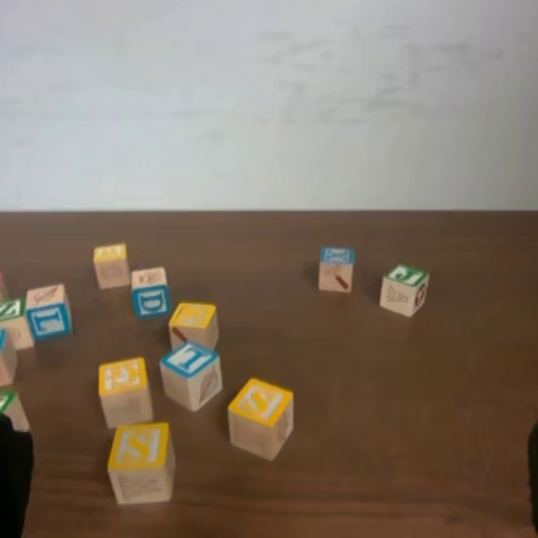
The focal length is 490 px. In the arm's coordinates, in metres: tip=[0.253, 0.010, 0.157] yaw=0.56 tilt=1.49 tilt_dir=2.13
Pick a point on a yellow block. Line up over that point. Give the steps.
Yellow block: pixel (138, 453)
Going straight down, the gripper lands: below the picture
Offset right in the picture ≈ -0.071 m
Offset up in the picture ≈ 0.114 m
Picture right, in the arm's axes = (cos(yaw), sin(yaw)) = (cos(0.56), sin(0.56)) = (0.847, 0.531)
Picture up, in the arm's axes = (-sin(yaw), cos(yaw)) = (-0.531, 0.847)
Move = offset right × picture right + offset up × picture up = -0.071 × (0.847, 0.531) + 0.114 × (-0.531, 0.847) = (-0.121, 0.059) m
New position = tip + move = (0.253, 0.010) + (-0.121, 0.059) = (0.132, 0.069) m
Distance to move = √((-0.121)² + 0.059²) = 0.135 m
Lined up before moving (within 0.02 m)? 0.135 ≥ 0.02, so no
